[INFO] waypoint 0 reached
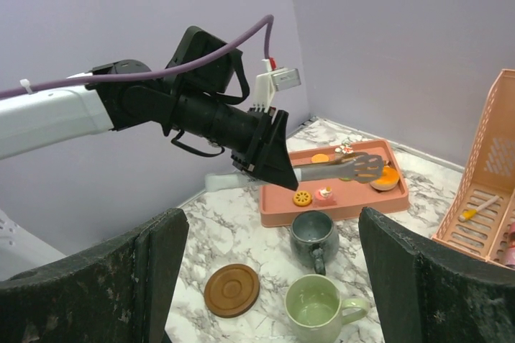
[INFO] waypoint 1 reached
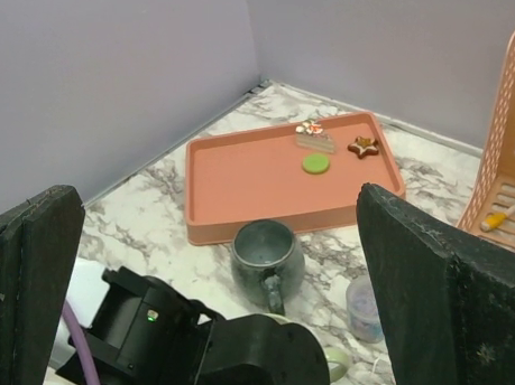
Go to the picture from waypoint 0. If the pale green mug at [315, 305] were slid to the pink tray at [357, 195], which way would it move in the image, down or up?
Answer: up
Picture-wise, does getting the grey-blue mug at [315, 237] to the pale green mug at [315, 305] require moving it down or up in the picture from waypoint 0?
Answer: down
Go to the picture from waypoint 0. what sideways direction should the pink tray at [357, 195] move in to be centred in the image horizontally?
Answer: left
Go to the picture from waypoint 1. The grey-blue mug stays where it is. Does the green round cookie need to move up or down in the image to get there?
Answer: down
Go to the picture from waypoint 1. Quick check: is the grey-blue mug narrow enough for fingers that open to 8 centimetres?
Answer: no
